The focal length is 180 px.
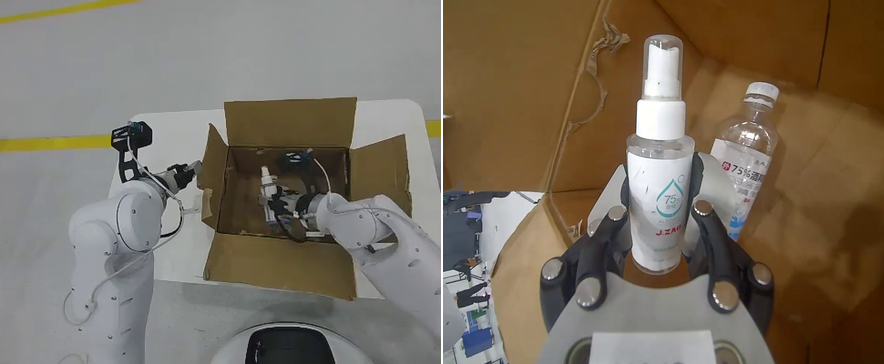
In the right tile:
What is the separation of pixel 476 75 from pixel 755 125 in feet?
0.753

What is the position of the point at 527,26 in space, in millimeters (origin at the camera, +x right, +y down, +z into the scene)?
(-99, -113, 115)

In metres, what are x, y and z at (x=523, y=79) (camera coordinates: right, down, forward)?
(-0.113, -0.082, 0.133)

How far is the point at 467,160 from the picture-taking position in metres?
0.141

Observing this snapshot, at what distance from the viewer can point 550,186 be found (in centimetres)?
20.1

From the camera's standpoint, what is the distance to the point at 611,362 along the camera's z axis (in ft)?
0.151

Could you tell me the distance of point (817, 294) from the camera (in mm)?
177

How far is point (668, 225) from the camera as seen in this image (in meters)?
0.114

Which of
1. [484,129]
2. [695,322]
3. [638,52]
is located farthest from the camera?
[638,52]

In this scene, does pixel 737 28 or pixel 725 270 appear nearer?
pixel 725 270

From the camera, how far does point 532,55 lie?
0.127 meters

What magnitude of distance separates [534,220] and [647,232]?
5.72 inches

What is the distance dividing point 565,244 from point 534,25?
0.578ft

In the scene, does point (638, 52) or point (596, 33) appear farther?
point (638, 52)

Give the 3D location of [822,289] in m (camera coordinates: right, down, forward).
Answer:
(0.158, 0.107, 0.174)

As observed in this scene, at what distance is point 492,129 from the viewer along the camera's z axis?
0.459 ft

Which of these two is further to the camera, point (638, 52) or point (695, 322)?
point (638, 52)

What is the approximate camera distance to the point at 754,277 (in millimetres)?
68

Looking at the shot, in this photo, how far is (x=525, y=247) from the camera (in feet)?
0.594

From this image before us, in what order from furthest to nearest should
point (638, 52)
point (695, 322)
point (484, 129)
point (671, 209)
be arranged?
point (638, 52) > point (484, 129) > point (671, 209) > point (695, 322)

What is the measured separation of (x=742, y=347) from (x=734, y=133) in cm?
15.6

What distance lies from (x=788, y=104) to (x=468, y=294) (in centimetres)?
474.8

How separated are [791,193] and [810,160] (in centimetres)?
3.7
